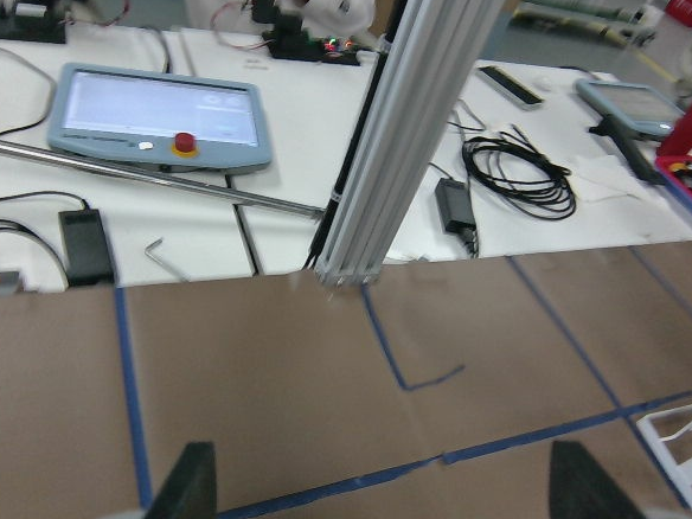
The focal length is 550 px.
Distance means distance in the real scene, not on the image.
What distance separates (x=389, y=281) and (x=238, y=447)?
260mm

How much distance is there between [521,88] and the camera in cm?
128.9

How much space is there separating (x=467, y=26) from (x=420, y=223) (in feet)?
1.496

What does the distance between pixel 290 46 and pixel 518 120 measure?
0.508 m

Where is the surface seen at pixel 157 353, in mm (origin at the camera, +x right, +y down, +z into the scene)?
(-169, 84, 492)

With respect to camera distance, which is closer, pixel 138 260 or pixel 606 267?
pixel 138 260

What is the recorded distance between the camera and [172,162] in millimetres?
732

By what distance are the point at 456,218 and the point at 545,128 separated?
0.505m

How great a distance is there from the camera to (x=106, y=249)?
0.609 meters

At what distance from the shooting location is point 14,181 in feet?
2.185

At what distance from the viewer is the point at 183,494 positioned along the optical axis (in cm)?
11.8

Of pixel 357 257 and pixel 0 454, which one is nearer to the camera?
pixel 0 454

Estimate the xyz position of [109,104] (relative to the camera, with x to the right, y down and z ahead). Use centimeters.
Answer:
(-33.8, -22.1, 78.3)

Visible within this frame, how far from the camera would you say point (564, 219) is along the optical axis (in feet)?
3.174

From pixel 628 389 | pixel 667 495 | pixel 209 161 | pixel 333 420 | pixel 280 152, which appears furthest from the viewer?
pixel 280 152

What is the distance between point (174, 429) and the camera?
1.485 ft

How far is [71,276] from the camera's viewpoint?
1.877ft

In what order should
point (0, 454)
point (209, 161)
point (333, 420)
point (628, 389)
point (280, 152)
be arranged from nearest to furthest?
point (0, 454), point (333, 420), point (628, 389), point (209, 161), point (280, 152)

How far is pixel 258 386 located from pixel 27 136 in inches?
19.55

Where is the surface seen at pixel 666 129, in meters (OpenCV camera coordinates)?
(0.756, -0.306, 1.293)

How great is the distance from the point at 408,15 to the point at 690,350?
0.577 metres

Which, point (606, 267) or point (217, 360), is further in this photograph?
point (606, 267)

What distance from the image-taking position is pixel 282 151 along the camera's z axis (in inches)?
34.31
